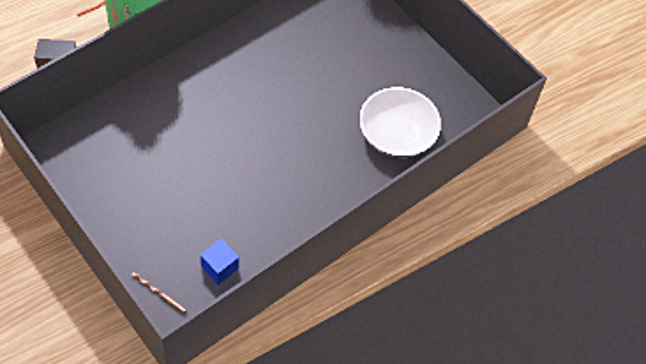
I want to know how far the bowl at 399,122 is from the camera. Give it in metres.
1.49

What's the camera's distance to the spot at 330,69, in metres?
1.54

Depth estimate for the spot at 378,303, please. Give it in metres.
2.21

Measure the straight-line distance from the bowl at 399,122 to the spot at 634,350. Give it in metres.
0.97

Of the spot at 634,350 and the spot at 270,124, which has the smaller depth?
spot at 270,124

